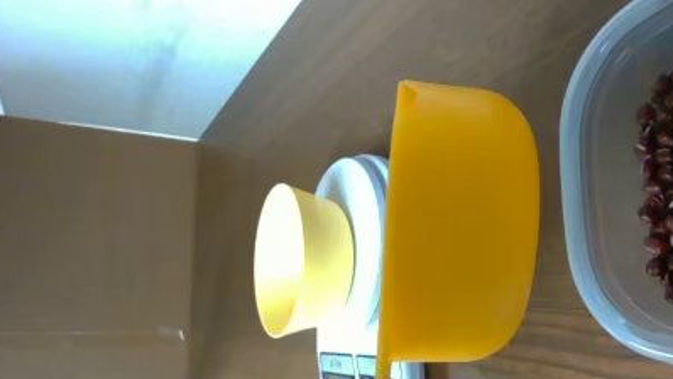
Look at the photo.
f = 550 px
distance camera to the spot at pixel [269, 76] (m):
0.801
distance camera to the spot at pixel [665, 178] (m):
0.182
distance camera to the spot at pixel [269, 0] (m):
0.714
